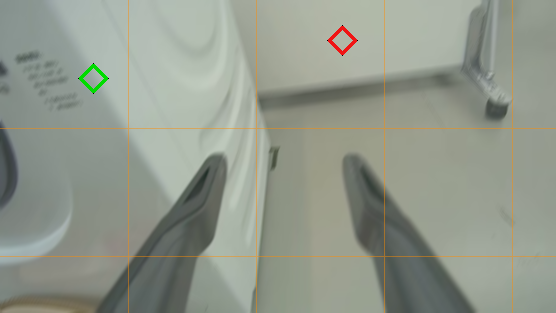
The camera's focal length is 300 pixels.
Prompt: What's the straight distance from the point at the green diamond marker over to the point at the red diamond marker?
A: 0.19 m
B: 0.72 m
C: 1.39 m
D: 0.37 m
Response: B

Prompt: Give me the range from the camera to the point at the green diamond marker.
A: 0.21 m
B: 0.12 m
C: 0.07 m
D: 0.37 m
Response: A

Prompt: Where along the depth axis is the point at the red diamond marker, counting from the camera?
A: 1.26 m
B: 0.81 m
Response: B

